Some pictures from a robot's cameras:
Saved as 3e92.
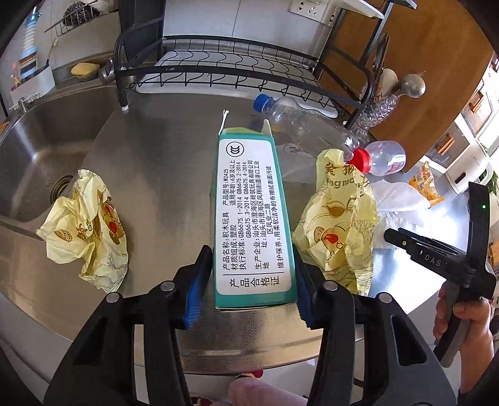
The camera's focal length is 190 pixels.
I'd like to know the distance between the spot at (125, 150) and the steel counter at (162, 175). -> 7.2 centimeters
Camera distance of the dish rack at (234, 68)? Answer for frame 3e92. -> 20.9 centimeters
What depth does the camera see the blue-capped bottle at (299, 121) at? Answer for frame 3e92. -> 24.0 centimeters
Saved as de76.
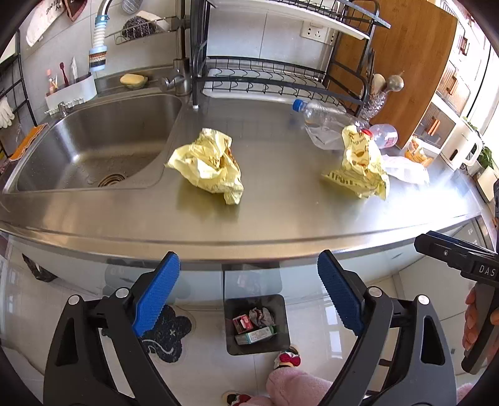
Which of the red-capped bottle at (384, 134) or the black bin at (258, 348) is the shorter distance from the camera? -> the red-capped bottle
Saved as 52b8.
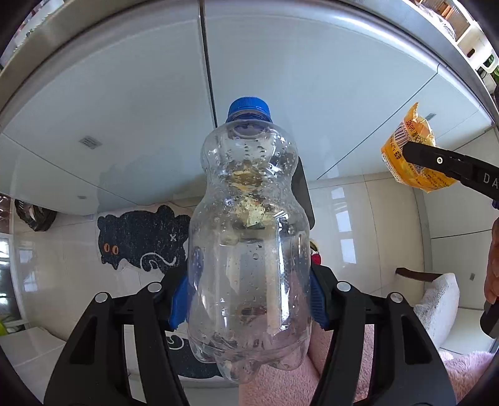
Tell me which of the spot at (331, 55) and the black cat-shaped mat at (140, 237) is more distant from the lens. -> the black cat-shaped mat at (140, 237)
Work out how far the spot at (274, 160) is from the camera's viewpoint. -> 9.3 centimeters
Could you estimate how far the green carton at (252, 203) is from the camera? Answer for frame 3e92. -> 10.7 centimeters
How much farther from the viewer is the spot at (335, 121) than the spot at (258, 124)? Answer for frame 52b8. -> 23.1 centimeters
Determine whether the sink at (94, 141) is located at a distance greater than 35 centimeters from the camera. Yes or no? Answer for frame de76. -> yes
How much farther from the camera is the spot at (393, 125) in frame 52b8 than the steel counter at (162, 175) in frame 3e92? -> 14.3 centimeters
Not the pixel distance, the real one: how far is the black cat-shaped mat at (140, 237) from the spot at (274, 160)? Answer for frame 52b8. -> 85.0 centimeters
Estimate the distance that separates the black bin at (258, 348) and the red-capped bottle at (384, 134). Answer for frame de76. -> 68.3 centimeters
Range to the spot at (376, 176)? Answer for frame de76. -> 21.4 centimeters
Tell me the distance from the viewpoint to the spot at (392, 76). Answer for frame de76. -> 29.7 centimeters
